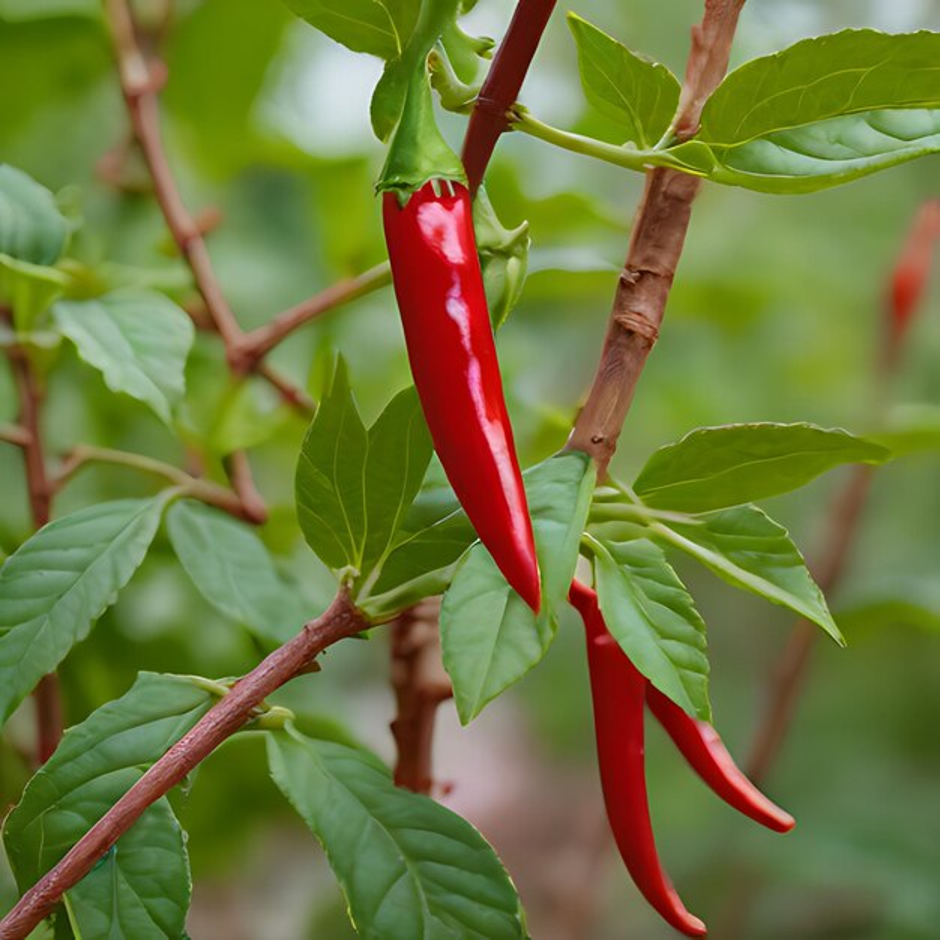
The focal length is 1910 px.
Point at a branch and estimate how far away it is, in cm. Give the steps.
Position in the image: (807, 629)
Edges: (756, 783), (864, 464)
Apparent size = sqrt((864 - 756)**2 + (783 - 464)**2) = 337 px
Real size ~ 10.1 cm
Depth = focal length * real size / apparent size = 1910 * 10.1 / 337 = 57.2 cm
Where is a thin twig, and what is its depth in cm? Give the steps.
Position in the image: (41, 518)
Edges: (26, 350), (50, 756)
Apparent size = sqrt((50 - 26)**2 + (756 - 350)**2) = 407 px
Real size ~ 9.0 cm
Depth = focal length * real size / apparent size = 1910 * 9.0 / 407 = 42.2 cm
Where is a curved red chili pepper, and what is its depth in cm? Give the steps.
Position in the image: (461, 370)
Edges: (416, 192), (536, 610)
Apparent size = sqrt((536 - 416)**2 + (610 - 192)**2) = 435 px
Real size ~ 6.9 cm
Depth = focal length * real size / apparent size = 1910 * 6.9 / 435 = 30.3 cm
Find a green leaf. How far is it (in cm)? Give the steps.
Position in the image: (497, 608)
Edges: (461, 720), (581, 455)
Apparent size = sqrt((581 - 461)**2 + (720 - 455)**2) = 291 px
Real size ~ 4.6 cm
Depth = focal length * real size / apparent size = 1910 * 4.6 / 291 = 30.2 cm
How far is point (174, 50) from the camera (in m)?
0.566
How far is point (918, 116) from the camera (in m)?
0.305
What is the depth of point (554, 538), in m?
0.305
